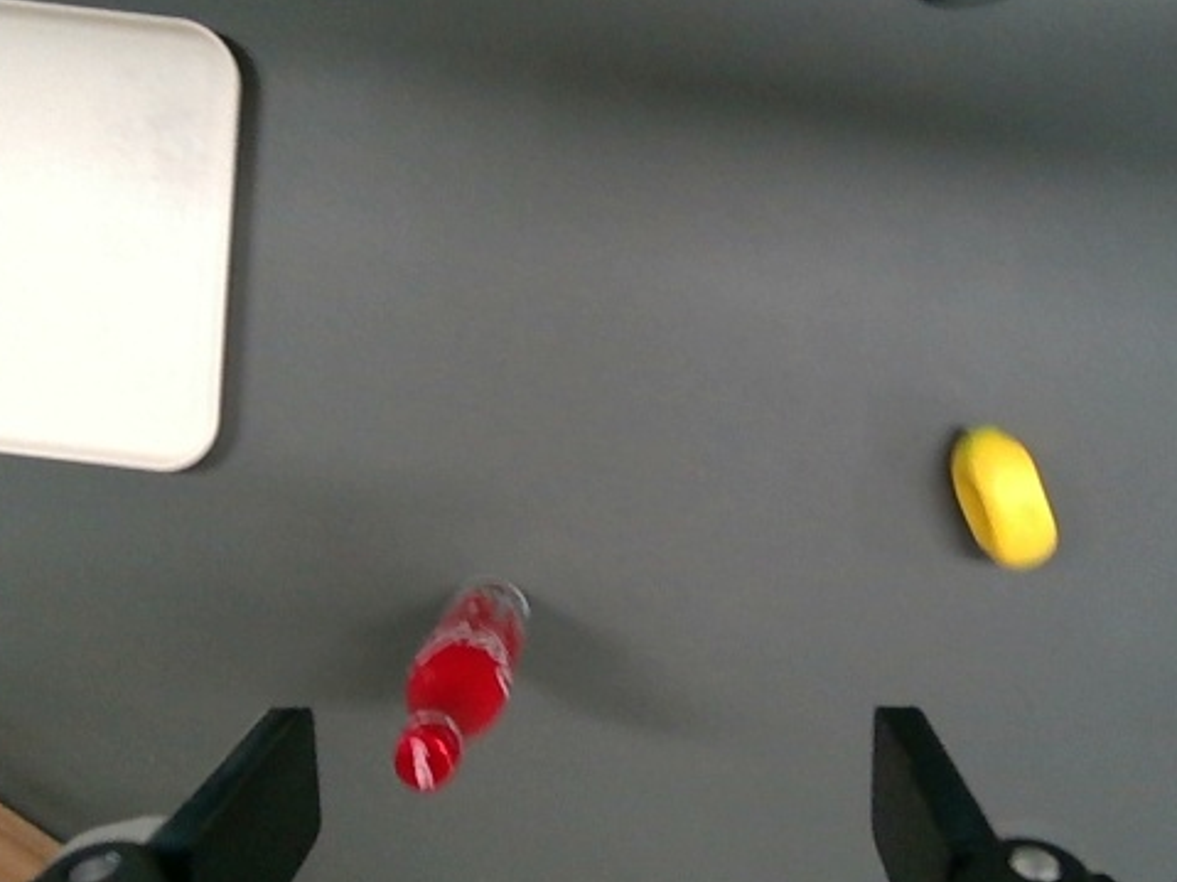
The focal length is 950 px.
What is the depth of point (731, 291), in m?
0.582
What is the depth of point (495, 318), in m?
0.582
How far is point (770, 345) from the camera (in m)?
0.586
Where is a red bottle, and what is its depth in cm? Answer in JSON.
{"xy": [460, 681], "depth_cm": 47.0}
